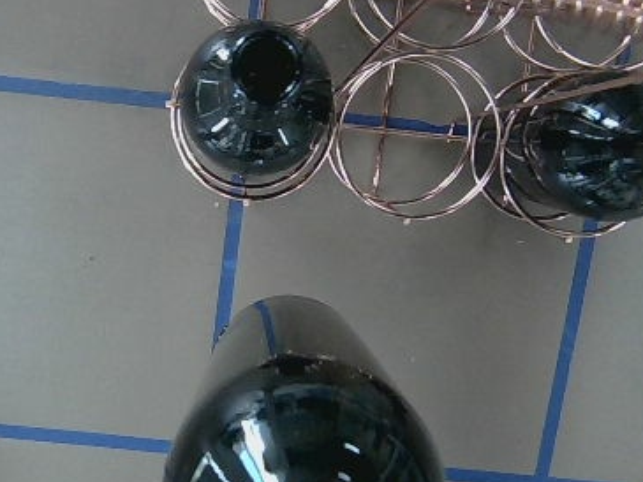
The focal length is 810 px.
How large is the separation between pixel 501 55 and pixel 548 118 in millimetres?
144

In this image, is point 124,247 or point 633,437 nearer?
point 124,247

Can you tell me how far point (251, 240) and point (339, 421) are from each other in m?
0.363

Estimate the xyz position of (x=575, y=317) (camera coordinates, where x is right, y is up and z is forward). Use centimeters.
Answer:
(17.3, -5.3, 57.4)

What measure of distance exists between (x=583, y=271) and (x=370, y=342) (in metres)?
0.152

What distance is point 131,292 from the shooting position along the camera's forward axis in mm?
544

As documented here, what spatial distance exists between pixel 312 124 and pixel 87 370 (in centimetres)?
28.0

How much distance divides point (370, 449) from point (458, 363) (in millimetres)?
397

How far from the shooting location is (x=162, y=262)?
21.37 inches

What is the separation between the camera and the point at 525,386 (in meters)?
0.580

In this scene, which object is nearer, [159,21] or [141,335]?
[159,21]

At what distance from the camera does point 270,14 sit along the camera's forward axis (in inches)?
20.56

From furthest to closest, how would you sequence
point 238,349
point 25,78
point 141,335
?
point 141,335
point 25,78
point 238,349

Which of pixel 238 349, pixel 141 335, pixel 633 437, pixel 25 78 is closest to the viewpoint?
pixel 238 349

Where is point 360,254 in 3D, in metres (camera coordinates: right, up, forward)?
(0.026, -0.009, 0.553)

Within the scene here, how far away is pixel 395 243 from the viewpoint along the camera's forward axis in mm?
554

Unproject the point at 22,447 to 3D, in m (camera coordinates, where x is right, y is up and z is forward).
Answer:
(-0.210, -0.146, 0.556)

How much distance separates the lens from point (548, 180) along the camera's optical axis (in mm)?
404

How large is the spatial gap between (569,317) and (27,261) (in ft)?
1.220

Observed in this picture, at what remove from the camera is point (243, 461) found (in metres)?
0.183

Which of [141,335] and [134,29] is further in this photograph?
[141,335]

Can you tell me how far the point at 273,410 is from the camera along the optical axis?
19.1 centimetres

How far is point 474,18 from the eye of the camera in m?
0.533
